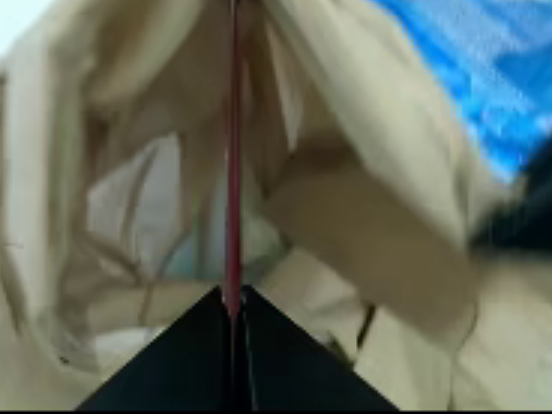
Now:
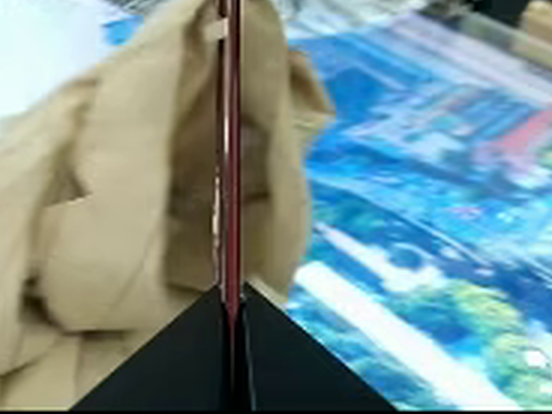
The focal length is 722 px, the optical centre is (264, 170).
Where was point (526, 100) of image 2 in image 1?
out of view
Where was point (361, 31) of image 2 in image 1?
out of view
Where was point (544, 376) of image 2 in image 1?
out of view
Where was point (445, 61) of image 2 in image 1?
out of view
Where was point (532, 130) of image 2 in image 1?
out of view
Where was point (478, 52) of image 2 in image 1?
out of view
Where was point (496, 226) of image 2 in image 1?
out of view
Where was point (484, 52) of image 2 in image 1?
out of view
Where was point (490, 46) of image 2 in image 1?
out of view
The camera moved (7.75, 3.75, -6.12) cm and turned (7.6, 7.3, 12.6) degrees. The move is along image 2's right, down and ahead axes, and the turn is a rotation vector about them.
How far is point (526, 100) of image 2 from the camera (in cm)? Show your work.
In image 1: out of view, so can't triangulate
Depth ≈ 75.4 cm
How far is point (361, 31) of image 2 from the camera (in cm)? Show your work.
In image 1: out of view, so can't triangulate
Depth ≈ 84.6 cm
